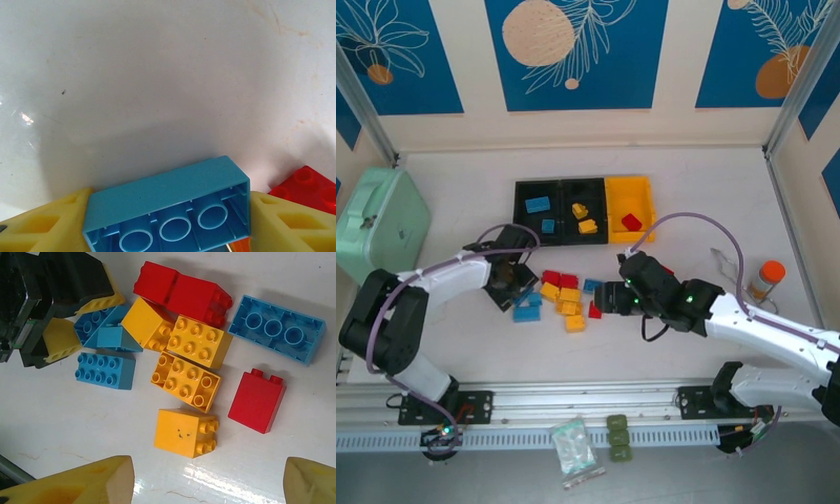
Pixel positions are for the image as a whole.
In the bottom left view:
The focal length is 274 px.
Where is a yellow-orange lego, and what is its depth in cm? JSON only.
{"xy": [186, 431], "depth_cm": 21.0}
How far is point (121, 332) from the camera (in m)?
0.25
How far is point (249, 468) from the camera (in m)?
0.22
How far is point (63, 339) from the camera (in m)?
0.28
